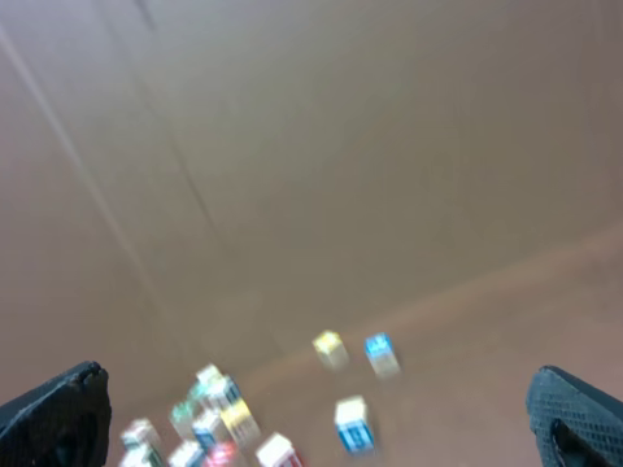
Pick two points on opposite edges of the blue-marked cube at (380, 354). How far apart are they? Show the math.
True size ~ 4.8 cm
Edge pixels: (374, 336), (387, 375)
Size in the image = sqrt((387 - 374)**2 + (375 - 336)**2) = 41 px
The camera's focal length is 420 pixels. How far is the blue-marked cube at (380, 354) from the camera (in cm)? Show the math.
Depth = focal length * true size / size in the image = 420 * 4.8 / 41 = 49.2 cm
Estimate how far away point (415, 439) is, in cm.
38.6
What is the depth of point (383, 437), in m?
0.40
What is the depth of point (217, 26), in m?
0.55
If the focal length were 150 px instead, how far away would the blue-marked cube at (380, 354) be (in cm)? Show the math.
Depth = focal length * true size / size in the image = 150 * 4.8 / 41 = 17.6 cm
